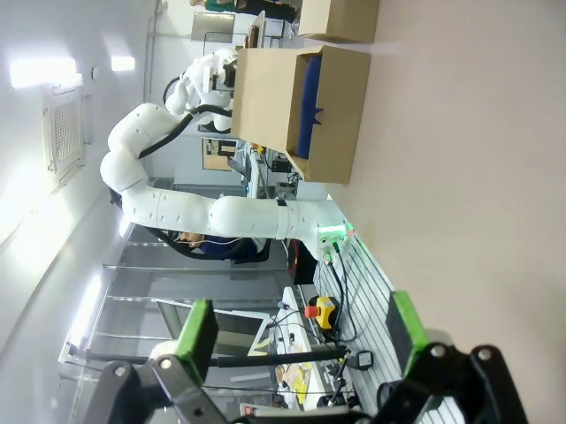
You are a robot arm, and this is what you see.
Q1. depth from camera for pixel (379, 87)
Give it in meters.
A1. 0.455

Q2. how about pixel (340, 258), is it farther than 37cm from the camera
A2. yes

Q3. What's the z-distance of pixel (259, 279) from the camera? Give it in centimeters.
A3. 427.9

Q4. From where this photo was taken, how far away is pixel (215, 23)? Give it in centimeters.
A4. 468.6

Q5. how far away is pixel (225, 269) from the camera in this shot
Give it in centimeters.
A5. 422.5

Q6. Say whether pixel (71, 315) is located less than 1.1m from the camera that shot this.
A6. no

